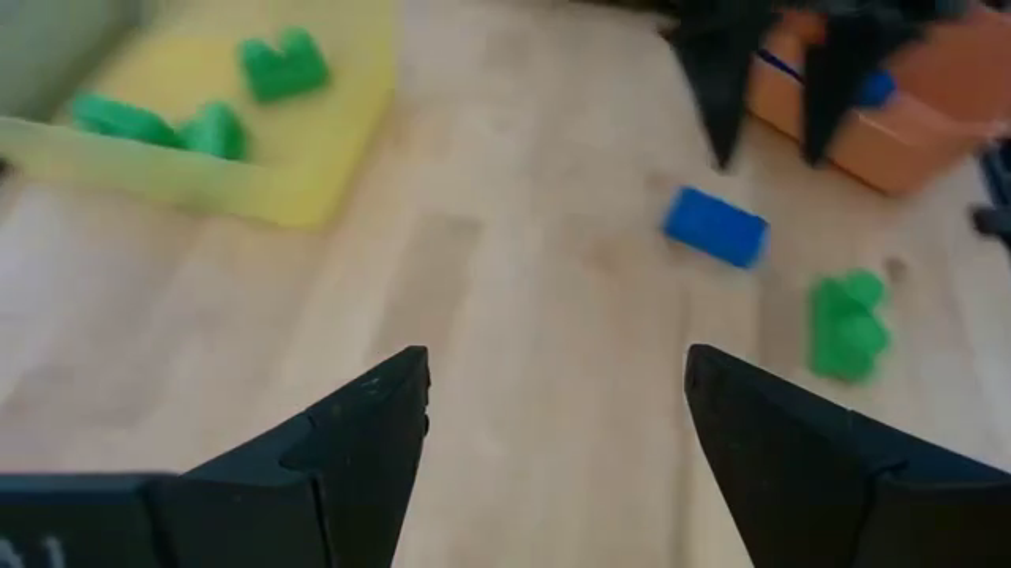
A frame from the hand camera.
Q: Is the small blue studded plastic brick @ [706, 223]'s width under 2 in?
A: yes
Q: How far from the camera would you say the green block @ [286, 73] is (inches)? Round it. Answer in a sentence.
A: From the viewpoint of this photo, the green block @ [286, 73] is 15 in away.
